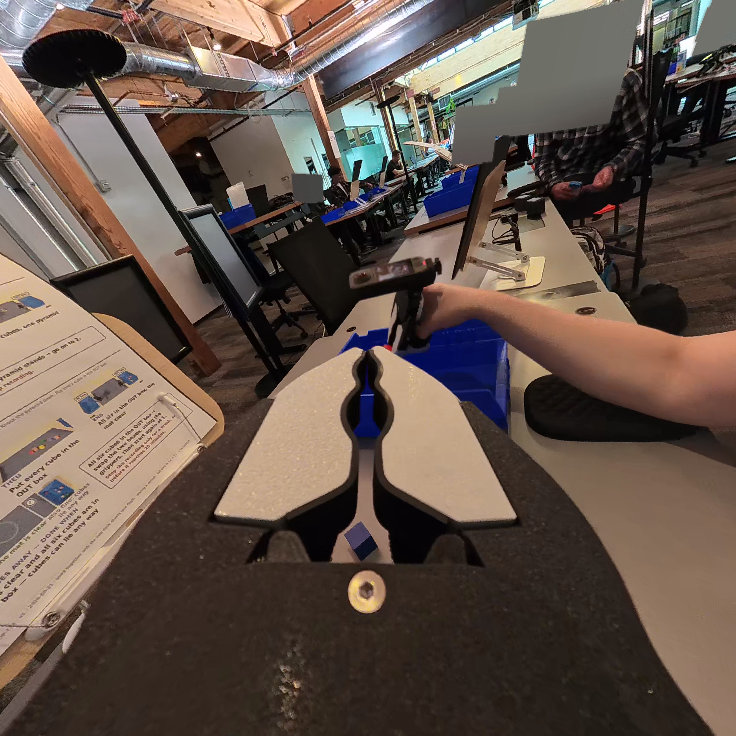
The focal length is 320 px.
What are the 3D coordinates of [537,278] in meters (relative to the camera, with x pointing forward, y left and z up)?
(0.884, -0.477, 0.248)

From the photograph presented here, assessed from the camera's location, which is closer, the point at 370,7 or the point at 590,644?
the point at 590,644

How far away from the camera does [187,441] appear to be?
1.385 feet

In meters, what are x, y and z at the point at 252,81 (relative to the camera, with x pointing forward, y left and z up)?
(4.462, 1.600, 3.978)

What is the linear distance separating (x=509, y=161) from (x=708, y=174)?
1917 mm

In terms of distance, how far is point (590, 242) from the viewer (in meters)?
1.519

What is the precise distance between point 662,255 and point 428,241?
163.3 centimetres

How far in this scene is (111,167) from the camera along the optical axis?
4.266m

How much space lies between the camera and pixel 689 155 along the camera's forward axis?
327.5 centimetres

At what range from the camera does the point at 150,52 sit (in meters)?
3.207

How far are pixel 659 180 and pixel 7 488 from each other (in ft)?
16.001

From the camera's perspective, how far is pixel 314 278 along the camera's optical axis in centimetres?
136.0

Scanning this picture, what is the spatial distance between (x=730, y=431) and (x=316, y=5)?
695.4 centimetres

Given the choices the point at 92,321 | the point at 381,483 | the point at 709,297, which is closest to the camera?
the point at 381,483

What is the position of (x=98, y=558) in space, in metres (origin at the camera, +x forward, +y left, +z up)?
(0.313, 0.265, -0.188)

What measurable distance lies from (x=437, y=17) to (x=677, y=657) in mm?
6864

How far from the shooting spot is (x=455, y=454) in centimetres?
7.8

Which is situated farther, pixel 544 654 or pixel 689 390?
pixel 689 390

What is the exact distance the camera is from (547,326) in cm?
41.1

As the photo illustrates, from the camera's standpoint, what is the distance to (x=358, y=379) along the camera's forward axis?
0.106 metres

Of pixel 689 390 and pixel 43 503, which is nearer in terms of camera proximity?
pixel 43 503

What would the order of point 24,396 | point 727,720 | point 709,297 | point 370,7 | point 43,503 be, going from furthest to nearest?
point 370,7 > point 709,297 > point 24,396 > point 43,503 > point 727,720
